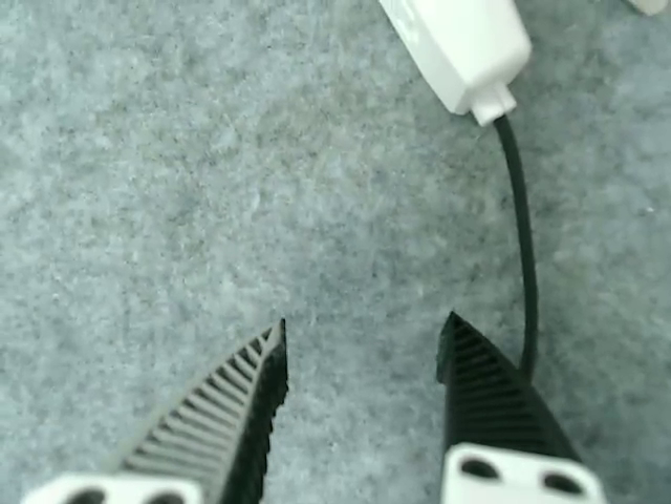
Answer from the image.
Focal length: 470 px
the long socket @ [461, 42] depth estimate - 4.6 inches
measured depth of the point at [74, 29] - 6.2 inches
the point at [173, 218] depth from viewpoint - 5.9 inches
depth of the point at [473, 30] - 4.5 inches
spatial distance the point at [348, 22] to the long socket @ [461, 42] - 1.8 inches
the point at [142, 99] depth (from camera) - 6.0 inches
